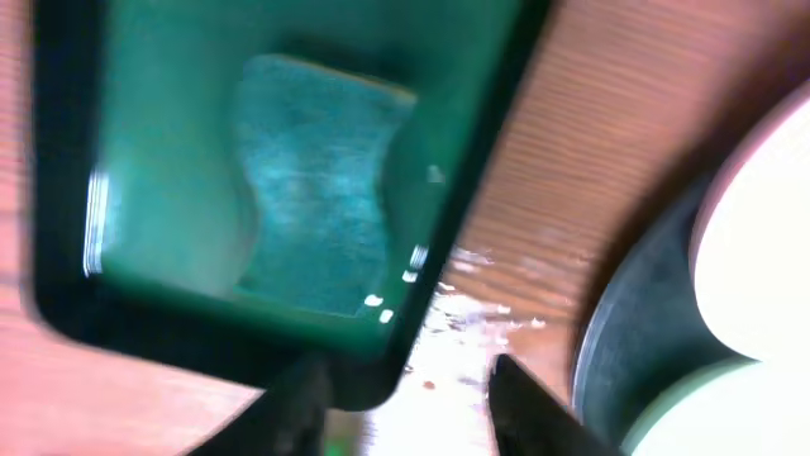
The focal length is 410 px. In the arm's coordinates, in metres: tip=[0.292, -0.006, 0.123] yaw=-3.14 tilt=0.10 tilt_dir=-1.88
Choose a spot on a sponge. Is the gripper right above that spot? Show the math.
Sponge: at (322, 118)
Going straight down, the gripper lands at: (398, 206)
Offset right in the image ≈ -0.033 m
Offset up in the image ≈ 0.047 m
Image right, in the arm's axes = (cos(yaw), sin(yaw)) = (cos(-3.14), sin(-3.14)) = (-1.000, -0.002)
Image up, in the arm's axes = (-sin(yaw), cos(yaw)) = (0.002, -1.000)
Move = offset right × image right + offset up × image up = -0.033 × (-1.000, -0.002) + 0.047 × (0.002, -1.000) = (0.033, -0.047) m
Target = tip + move = (0.292, -0.006) + (0.033, -0.047) = (0.325, -0.053) m
Distance to move = √(0.033² + (-0.047)²) = 0.057 m
Lined up (within 0.02 m)? 0.057 ≥ 0.02, so no
